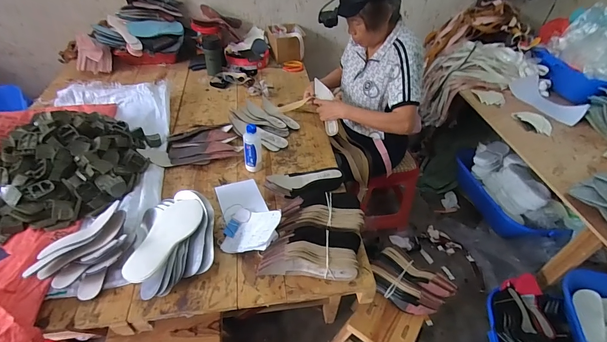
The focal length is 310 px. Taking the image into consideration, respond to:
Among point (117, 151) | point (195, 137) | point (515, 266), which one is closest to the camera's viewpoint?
point (117, 151)

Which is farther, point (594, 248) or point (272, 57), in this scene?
point (272, 57)

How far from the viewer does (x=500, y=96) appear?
60.77 inches

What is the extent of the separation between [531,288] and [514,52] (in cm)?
110.4

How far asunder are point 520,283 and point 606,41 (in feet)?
3.626

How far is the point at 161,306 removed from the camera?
28.92 inches

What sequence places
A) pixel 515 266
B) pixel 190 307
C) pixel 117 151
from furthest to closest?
pixel 515 266 → pixel 117 151 → pixel 190 307

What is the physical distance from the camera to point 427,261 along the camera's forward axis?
165.9 centimetres

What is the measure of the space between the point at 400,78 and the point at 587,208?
71.9 cm

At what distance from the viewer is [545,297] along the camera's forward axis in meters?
1.337

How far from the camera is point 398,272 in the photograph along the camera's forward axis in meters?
1.044

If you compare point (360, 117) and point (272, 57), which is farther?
point (272, 57)

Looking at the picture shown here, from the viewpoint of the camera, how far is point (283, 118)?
1.283 m

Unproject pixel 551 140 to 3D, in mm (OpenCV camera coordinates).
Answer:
(1028, -128, 1298)

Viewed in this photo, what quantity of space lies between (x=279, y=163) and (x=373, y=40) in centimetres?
55.2

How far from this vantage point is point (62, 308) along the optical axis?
28.54 inches

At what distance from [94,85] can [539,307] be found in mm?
2053

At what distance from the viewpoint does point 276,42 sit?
1.655 metres

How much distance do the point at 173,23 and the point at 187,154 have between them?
84.4cm

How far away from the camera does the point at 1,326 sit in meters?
0.638

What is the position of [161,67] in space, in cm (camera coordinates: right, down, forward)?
(-73.6, -53.6, 162.2)

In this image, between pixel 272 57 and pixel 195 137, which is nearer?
pixel 195 137

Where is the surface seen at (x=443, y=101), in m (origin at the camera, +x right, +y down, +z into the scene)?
(0.736, -0.368, 1.650)
